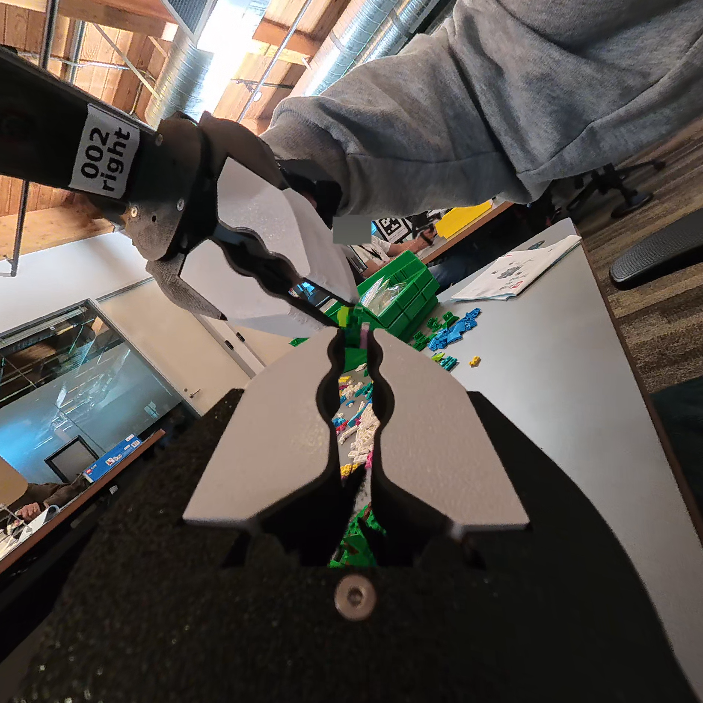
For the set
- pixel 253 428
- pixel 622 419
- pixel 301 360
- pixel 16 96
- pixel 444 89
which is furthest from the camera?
pixel 444 89

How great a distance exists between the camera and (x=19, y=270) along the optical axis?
3.479 meters

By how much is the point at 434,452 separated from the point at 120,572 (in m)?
0.061

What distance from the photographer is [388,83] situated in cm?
25.2

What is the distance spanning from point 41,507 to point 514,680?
2.393 metres

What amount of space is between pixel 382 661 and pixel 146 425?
4.408 meters

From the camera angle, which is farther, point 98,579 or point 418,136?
point 418,136

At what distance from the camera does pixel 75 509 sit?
139.3cm

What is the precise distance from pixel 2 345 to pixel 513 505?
14.979 ft

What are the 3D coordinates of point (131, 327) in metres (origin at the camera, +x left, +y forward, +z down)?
(2.564, 4.049, -0.275)

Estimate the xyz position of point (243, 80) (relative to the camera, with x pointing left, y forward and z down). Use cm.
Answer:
(126.7, 413.5, -319.6)

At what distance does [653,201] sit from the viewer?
2217mm

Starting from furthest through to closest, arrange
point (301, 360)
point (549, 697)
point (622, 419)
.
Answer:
point (622, 419), point (301, 360), point (549, 697)

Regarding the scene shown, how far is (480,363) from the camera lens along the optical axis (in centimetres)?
38.1

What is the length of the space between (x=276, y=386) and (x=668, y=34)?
28.6 centimetres

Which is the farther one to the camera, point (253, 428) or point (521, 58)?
point (521, 58)

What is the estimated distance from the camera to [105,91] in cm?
313.7

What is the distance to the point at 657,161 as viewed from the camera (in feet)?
8.515

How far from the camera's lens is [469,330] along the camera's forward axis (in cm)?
48.1

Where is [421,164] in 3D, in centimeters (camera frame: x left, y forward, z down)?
(-5.4, 26.6, -14.3)

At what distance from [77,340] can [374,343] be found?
15.055ft

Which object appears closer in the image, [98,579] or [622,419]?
[98,579]

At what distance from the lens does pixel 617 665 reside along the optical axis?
4.3cm
